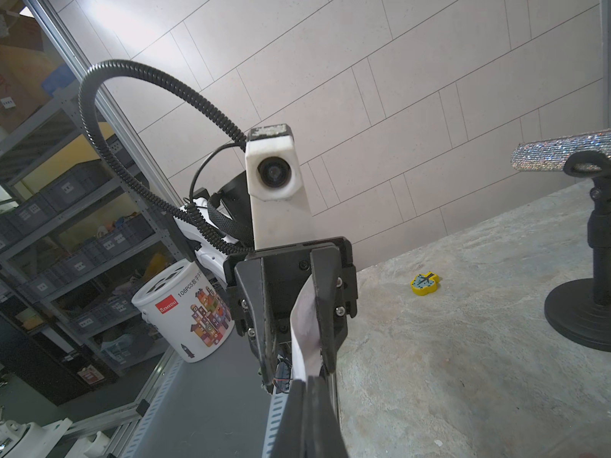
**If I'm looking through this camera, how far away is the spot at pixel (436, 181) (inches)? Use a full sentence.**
The spot at pixel (436, 181) sits 26.4 in from the camera.

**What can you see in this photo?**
There's a white and black robot arm, a white bucket with a colourful print, a small yellow object, a sparkly item by a black stand, and shelves holding dark bins.

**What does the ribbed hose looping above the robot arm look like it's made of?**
It looks like black corrugated plastic.

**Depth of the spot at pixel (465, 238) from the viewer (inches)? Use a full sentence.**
In this image, the depth of the spot at pixel (465, 238) is roughly 23.9 in.

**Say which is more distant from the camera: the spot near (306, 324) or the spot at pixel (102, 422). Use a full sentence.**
Between the spot near (306, 324) and the spot at pixel (102, 422), the more distant from the lens is the spot at pixel (102, 422).

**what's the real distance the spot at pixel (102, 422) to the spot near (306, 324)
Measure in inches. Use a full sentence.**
The distance separating the spot at pixel (102, 422) and the spot near (306, 324) is roughly 34.4 in.

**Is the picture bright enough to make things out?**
Yes, it's fairly evenly lit

